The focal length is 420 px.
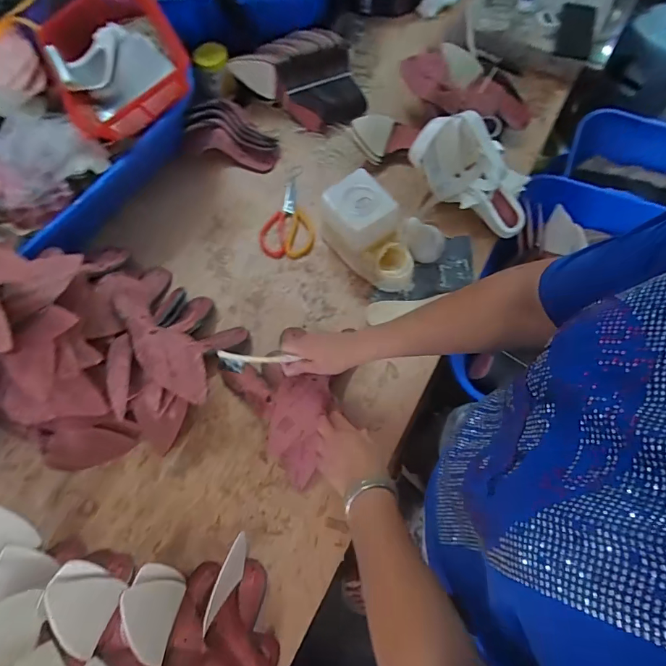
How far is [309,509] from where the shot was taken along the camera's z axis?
670mm

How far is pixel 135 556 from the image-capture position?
663 mm

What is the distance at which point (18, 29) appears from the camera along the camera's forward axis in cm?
77.2

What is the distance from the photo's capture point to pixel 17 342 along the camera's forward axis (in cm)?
57.5

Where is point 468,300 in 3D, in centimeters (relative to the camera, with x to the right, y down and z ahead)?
(15.4, -3.8, 47.5)

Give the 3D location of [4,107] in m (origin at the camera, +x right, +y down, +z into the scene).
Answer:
(-0.650, -0.447, 0.826)

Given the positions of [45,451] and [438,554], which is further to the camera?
[45,451]

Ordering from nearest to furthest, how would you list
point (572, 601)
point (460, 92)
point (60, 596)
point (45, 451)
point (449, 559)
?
point (572, 601)
point (449, 559)
point (60, 596)
point (45, 451)
point (460, 92)

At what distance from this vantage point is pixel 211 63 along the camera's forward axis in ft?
2.904

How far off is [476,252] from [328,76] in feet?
1.654

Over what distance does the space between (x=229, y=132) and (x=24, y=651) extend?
94.3 centimetres

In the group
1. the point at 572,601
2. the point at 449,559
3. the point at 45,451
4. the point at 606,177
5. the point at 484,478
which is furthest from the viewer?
the point at 606,177

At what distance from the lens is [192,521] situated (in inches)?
26.26

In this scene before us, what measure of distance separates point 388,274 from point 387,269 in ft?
0.067

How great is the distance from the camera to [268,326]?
79.5 cm

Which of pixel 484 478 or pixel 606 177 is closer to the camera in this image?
pixel 484 478

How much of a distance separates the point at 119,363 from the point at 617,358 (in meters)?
0.630

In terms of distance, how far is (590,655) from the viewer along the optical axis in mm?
181

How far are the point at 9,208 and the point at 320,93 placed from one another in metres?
0.642

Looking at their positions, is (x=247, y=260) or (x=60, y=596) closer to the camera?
(x=60, y=596)

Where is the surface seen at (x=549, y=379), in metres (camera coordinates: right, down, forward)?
(0.138, 0.030, 0.266)

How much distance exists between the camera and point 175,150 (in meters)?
0.885

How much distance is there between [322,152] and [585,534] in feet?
2.961
